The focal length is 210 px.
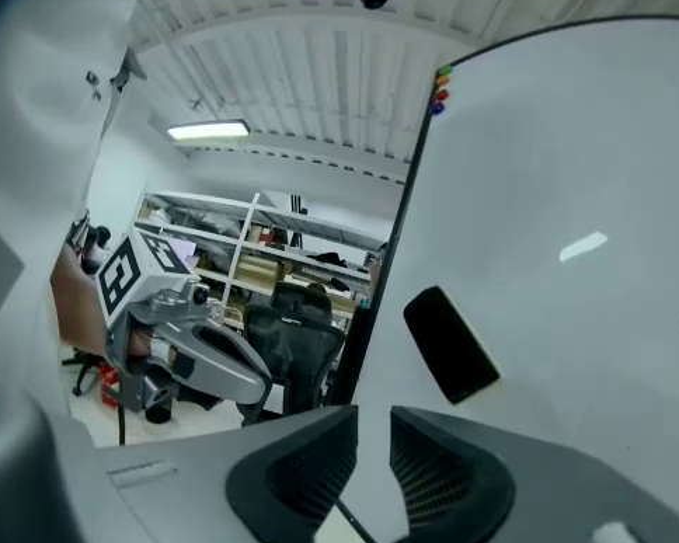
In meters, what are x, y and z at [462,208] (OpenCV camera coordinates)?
(0.164, -0.091, 0.258)

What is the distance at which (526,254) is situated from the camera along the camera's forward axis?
0.577ft

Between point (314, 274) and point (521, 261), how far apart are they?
2175 mm

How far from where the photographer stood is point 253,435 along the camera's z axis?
62mm

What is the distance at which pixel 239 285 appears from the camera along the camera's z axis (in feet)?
7.706

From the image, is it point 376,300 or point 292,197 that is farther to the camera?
point 292,197

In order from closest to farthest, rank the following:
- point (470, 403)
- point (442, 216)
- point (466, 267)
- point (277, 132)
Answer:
point (470, 403) → point (466, 267) → point (442, 216) → point (277, 132)

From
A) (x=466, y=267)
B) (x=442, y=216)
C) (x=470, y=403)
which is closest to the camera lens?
(x=470, y=403)

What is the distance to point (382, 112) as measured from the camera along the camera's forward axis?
2.126 meters

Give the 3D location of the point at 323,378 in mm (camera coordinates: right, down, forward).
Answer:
(-100, 572, 1064)

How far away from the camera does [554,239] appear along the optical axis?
0.154 metres

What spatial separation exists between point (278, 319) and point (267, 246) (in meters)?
1.466

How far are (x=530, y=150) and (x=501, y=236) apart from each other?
0.430ft

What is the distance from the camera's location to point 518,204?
0.196m

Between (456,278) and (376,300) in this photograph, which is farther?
(376,300)

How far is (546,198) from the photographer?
16.9 centimetres

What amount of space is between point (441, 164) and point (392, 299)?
23.5 cm

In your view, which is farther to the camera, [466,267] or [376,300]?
[376,300]

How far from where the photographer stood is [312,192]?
3373 millimetres

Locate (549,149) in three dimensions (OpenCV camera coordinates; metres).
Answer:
(0.248, -0.165, 0.173)

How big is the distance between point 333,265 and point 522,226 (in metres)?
2.051

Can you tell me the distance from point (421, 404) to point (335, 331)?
2.843 ft

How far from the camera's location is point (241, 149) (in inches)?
128.44
